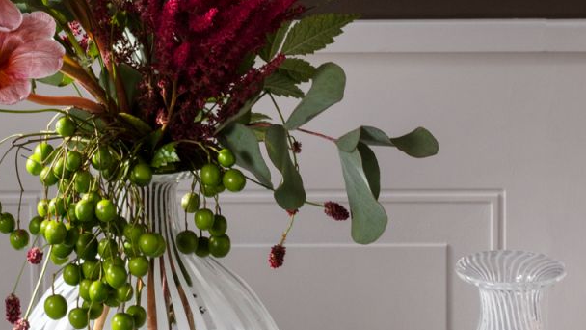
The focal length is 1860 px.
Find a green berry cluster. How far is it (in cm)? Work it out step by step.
Pixel: (109, 226)
Opposite edges: (0, 231), (225, 216)
Size in pixels = √((225 − 0)² + (231 − 216)²) = 225 px
True size ≈ 14.8 cm
Depth = focal length × true size / size in pixels = 1860 × 14.8 / 225 = 122.3 cm
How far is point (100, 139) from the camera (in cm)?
123.9
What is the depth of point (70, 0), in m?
1.22
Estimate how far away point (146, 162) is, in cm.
125.3
